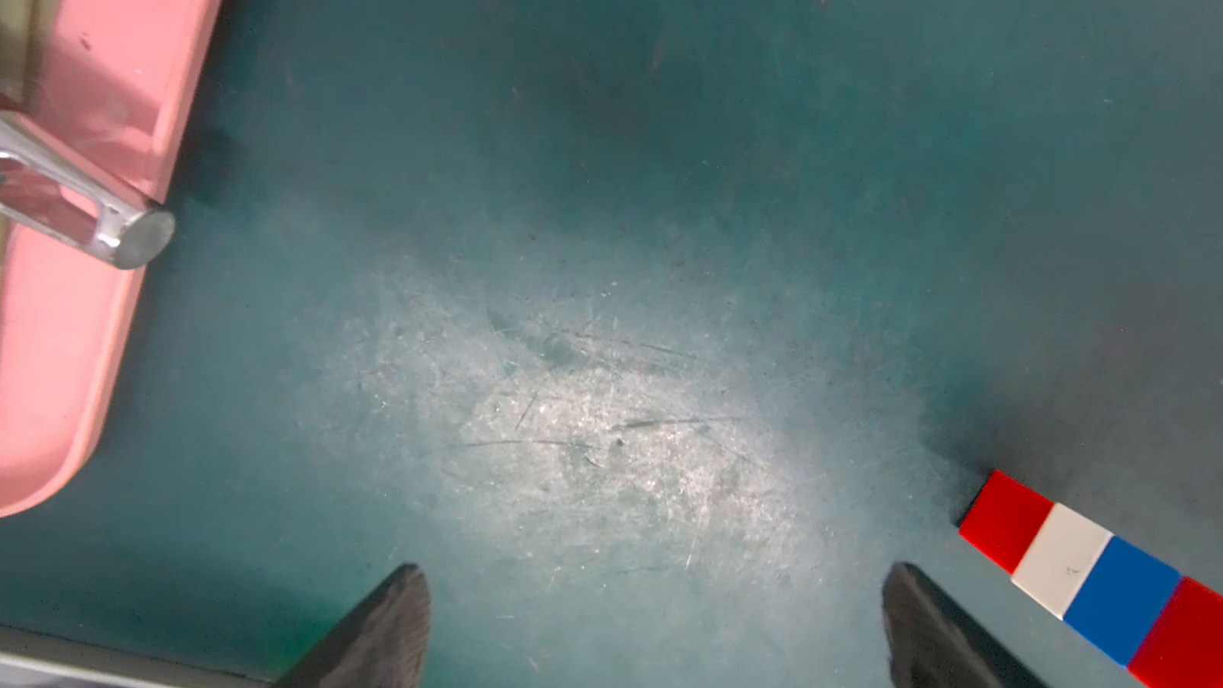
Q1. Estimate the physical length of the blue block from the picture.
A1. I'd guess 3.2 cm.

Q2. How much distance separates the camera from the blue block?
A2. 16.3 cm, roughly.

